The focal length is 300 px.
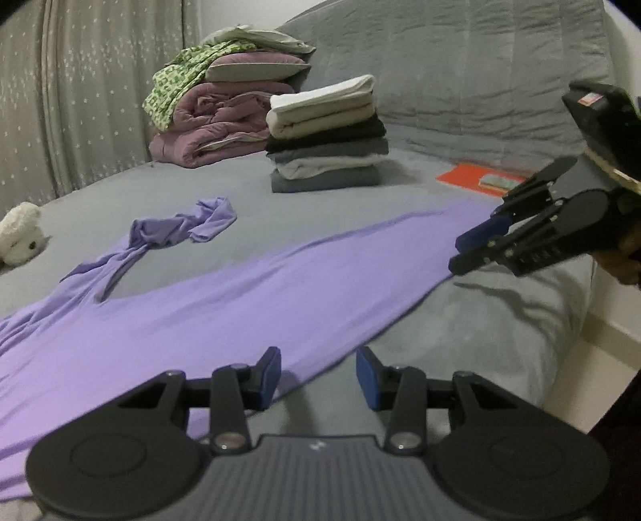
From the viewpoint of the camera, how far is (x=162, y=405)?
6.8cm

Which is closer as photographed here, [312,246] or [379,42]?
[312,246]

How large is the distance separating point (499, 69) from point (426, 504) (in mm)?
822

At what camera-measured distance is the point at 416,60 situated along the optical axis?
25.92 inches

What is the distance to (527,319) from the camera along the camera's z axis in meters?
0.20

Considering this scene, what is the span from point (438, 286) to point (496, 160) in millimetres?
520

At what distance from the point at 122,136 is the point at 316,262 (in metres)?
2.47

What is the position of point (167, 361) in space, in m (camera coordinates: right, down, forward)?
(-0.104, 0.055, 0.184)

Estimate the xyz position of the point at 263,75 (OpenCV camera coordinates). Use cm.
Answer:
(-20.8, -77.9, 92.1)

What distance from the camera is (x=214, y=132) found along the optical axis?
0.90m

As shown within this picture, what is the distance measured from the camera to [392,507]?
1.58 inches

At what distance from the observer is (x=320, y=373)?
17.8 centimetres

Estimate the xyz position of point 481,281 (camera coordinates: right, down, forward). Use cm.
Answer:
(15.0, 0.0, 24.6)

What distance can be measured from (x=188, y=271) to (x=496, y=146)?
689 mm

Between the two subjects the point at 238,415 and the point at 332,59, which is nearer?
the point at 238,415

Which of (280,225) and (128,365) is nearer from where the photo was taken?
(128,365)

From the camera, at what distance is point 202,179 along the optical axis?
70.3 cm

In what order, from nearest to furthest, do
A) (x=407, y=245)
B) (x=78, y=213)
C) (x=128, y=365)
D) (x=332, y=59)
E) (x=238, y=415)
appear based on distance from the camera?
1. (x=238, y=415)
2. (x=128, y=365)
3. (x=407, y=245)
4. (x=78, y=213)
5. (x=332, y=59)

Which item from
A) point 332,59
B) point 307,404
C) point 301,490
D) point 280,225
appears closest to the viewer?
point 301,490

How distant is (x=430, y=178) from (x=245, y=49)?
857mm

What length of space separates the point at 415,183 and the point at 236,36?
2.999ft

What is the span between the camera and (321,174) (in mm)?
518

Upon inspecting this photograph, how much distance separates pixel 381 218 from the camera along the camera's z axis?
38.6 cm
